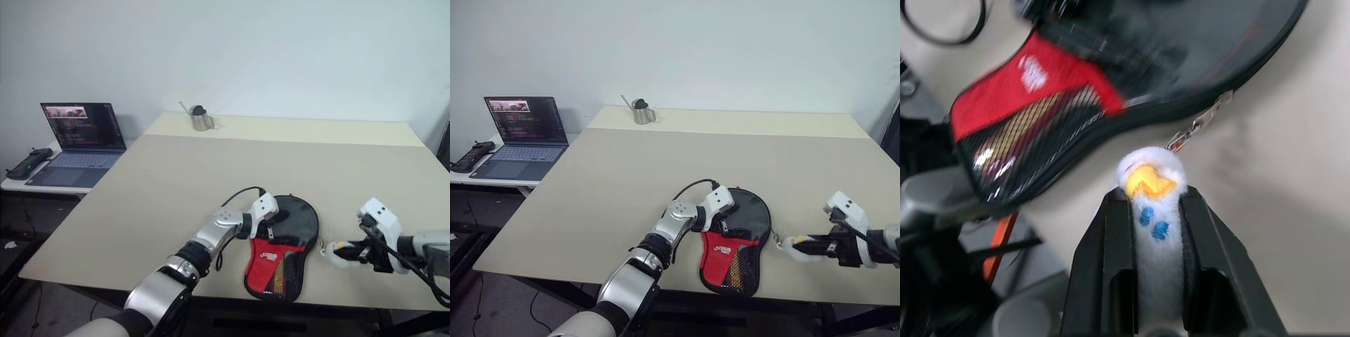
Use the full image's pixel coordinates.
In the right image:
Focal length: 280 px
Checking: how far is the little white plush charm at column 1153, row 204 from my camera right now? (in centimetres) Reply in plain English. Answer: The little white plush charm at column 1153, row 204 has a depth from the camera of 7.5 centimetres.
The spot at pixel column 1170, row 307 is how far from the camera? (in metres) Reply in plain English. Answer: Measured from the camera, the spot at pixel column 1170, row 307 is 0.066 metres away.
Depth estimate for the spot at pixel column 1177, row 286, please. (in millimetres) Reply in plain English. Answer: Relative to the camera, the spot at pixel column 1177, row 286 sits at a depth of 67 millimetres.
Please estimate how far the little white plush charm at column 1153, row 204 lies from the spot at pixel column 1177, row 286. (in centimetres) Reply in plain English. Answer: A straight line from the little white plush charm at column 1153, row 204 to the spot at pixel column 1177, row 286 would be 2.1 centimetres long.
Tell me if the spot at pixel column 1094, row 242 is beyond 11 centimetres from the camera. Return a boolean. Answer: False
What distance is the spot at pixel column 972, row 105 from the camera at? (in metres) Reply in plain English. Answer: From the lens, the spot at pixel column 972, row 105 is about 0.220 metres away.
